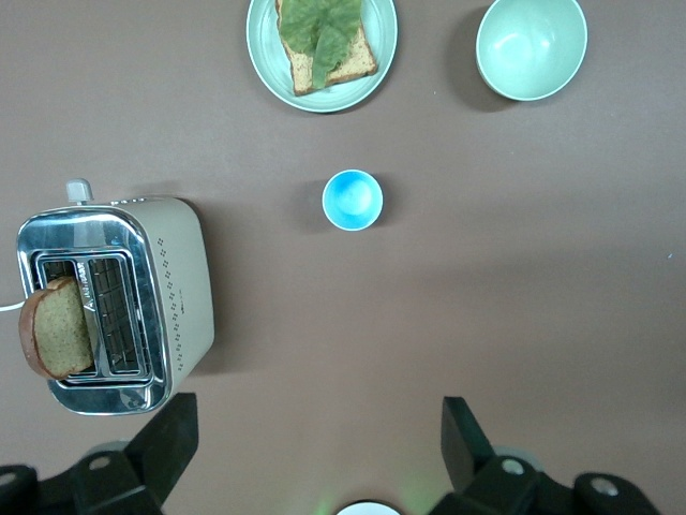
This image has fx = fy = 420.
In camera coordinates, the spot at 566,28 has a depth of 52.7 centimetres.
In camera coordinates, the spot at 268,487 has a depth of 72.1 centimetres.
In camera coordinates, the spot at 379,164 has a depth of 60.1 centimetres.
